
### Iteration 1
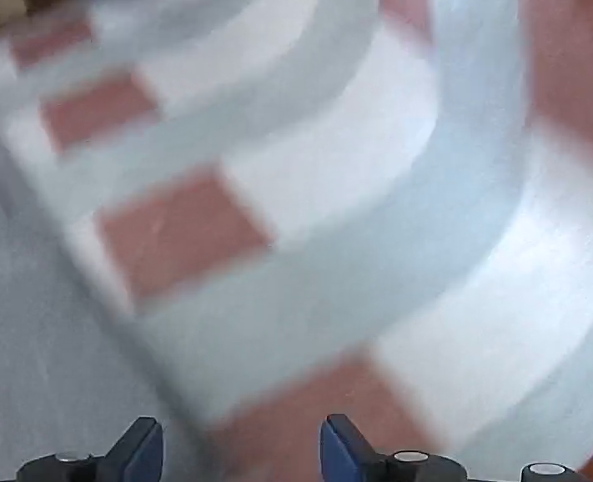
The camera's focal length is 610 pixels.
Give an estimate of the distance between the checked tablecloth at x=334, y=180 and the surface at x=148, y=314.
10.5 centimeters
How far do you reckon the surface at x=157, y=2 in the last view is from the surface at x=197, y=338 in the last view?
31.6 centimeters

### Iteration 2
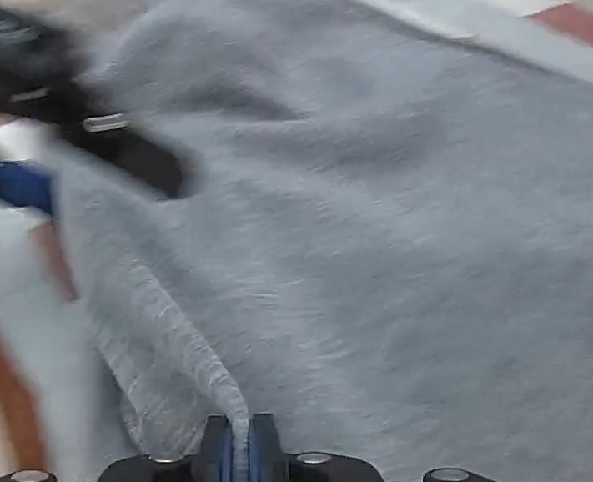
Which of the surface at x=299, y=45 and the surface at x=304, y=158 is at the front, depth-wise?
the surface at x=304, y=158
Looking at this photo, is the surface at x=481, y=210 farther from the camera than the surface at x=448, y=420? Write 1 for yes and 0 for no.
1
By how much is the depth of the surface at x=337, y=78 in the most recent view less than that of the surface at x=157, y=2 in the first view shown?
10.6 centimeters
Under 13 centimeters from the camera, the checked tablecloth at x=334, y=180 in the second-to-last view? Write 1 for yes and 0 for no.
0
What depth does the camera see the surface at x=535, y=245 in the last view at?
22.8 centimeters
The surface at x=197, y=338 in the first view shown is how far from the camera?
23.0 centimeters
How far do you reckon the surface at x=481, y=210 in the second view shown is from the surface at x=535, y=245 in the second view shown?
2.9 centimeters
